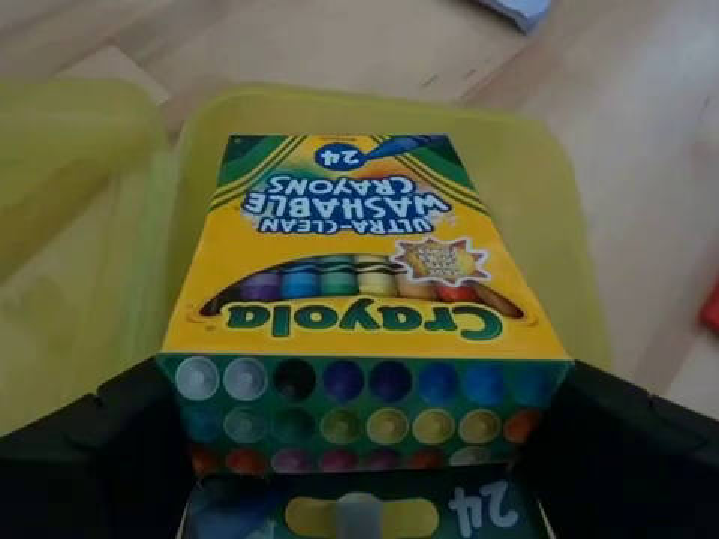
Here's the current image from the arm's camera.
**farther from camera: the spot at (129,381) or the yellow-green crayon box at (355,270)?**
the yellow-green crayon box at (355,270)

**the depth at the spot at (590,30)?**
roughly 279 mm

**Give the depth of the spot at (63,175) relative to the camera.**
roughly 182 mm

